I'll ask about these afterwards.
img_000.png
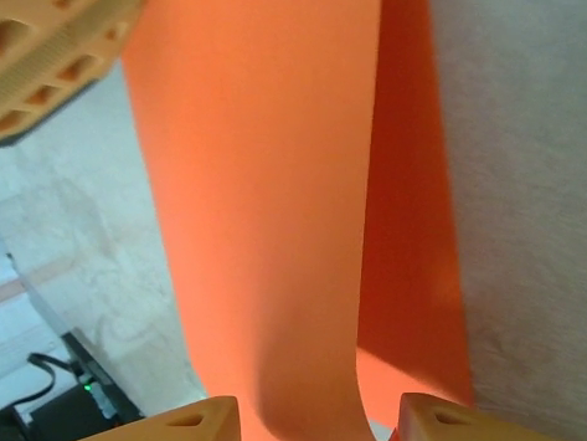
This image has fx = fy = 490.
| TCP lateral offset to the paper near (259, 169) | 1.3 centimetres to the left |
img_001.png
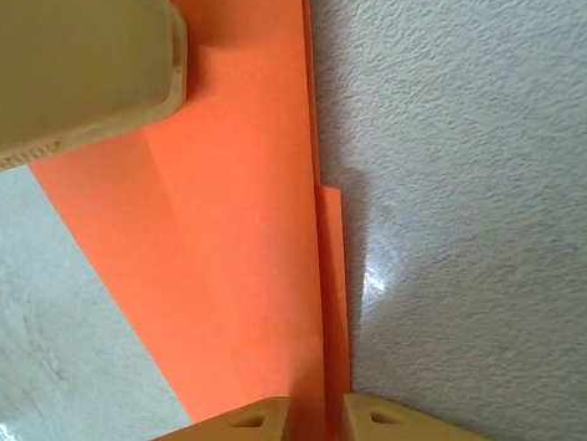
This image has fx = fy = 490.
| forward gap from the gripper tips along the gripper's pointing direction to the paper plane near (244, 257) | 1.6 centimetres |
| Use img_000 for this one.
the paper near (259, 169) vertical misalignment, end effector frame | 4.1 centimetres up |
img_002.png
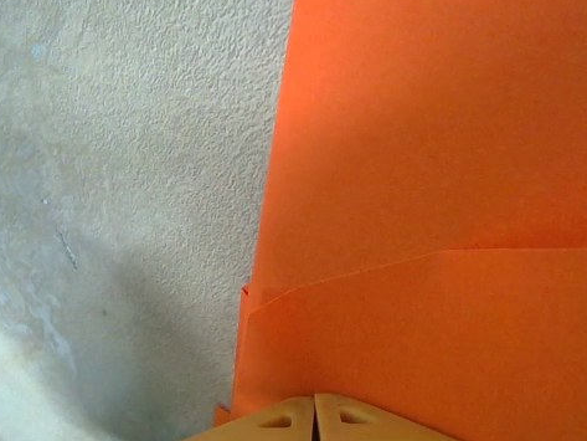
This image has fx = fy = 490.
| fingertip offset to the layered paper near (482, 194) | 1.9 centimetres to the right / 5.1 centimetres up / 1.3 centimetres back |
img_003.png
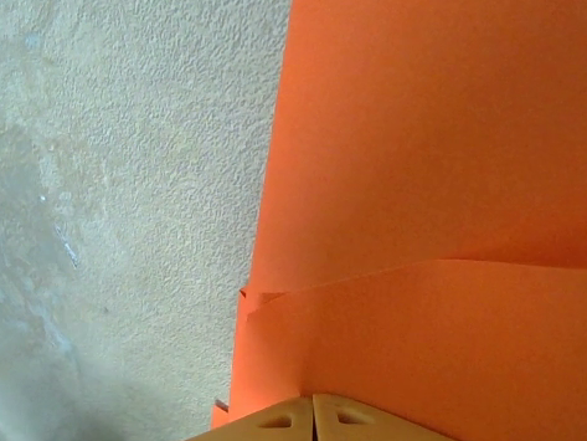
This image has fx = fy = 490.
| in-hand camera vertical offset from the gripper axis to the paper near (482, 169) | 5.4 centimetres up |
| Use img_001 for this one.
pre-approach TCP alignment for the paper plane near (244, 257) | 1.5 centimetres to the left / 2.6 centimetres up |
